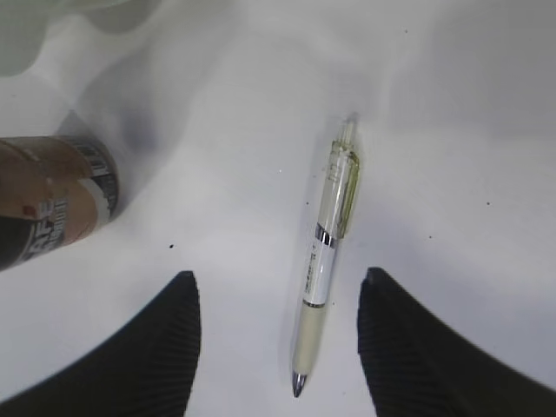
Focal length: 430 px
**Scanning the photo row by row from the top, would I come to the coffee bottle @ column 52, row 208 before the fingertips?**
Yes.

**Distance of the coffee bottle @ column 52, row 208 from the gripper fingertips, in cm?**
The distance separating the coffee bottle @ column 52, row 208 from the fingertips is 11.8 cm.

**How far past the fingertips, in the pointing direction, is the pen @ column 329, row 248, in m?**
Looking down the gripper's axis, the fingertips are behind the pen @ column 329, row 248 by 0.084 m.

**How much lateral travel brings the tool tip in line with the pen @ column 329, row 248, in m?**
In the left-right direction, the pen @ column 329, row 248 is displaced from the claw by 0.029 m right.

